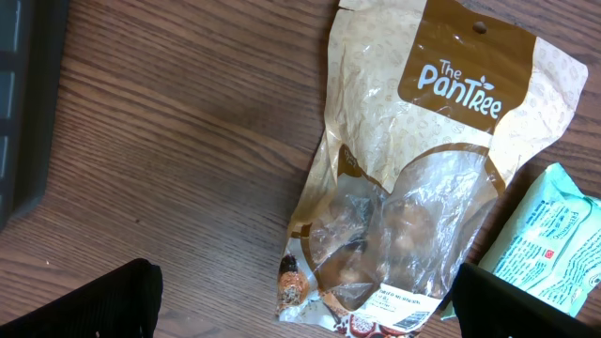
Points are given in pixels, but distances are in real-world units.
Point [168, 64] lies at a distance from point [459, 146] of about nineteen centimetres.
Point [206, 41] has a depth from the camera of twenty centimetres.
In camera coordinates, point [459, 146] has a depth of seventeen centimetres.
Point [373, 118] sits sixteen centimetres from the camera.
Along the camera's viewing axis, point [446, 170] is seventeen centimetres out.
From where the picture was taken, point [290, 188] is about twenty-two centimetres away.
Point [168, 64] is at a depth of twenty centimetres.
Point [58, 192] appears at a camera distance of twenty-three centimetres.
